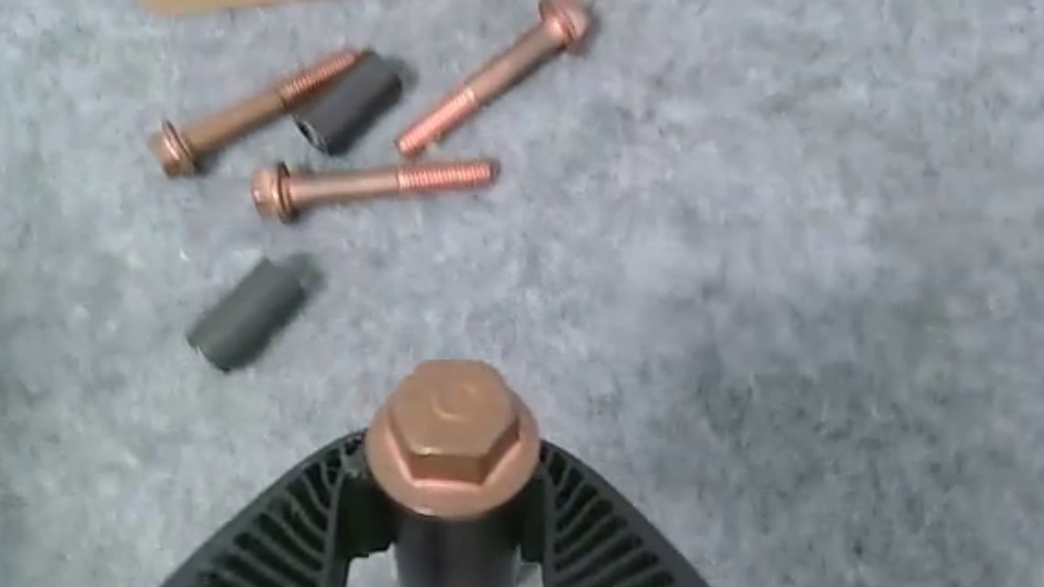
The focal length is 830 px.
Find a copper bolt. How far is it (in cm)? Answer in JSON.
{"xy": [562, 30], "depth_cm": 27.0}
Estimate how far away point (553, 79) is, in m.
0.278
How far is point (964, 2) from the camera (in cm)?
27.2
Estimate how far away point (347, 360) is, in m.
0.254
